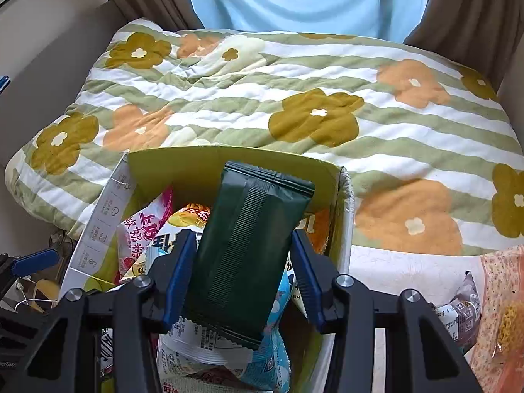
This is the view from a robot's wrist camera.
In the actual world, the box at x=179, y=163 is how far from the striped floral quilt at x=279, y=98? 54.3 centimeters
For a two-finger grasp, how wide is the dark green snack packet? 4.5 centimeters
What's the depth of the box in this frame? 24.8 centimeters
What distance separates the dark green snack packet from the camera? 11.5 centimeters
